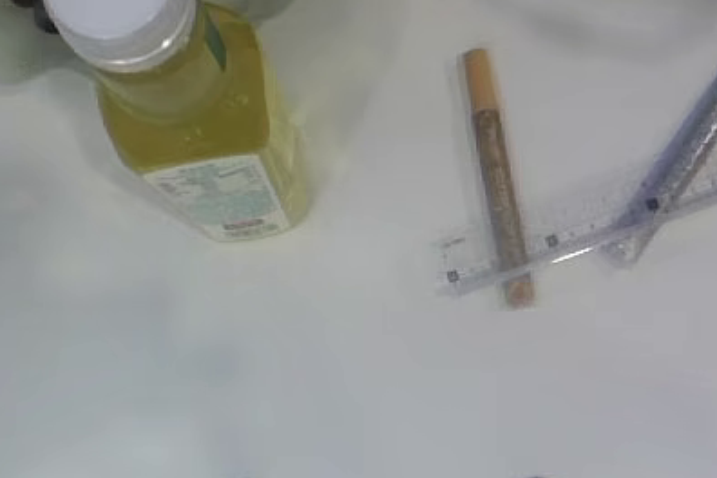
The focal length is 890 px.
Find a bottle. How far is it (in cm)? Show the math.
Location: (196, 122)
Opposite edges: (102, 115), (255, 39)
Size in pixels = √((255 − 102)² + (115 − 39)²) = 171 px
Real size ≈ 5.9 cm
Depth = focal length × real size ÷ size in pixels = 890 × 5.9 ÷ 171 = 30.7 cm
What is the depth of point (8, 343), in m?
0.443
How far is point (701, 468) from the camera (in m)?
0.413
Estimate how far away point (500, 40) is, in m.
0.448
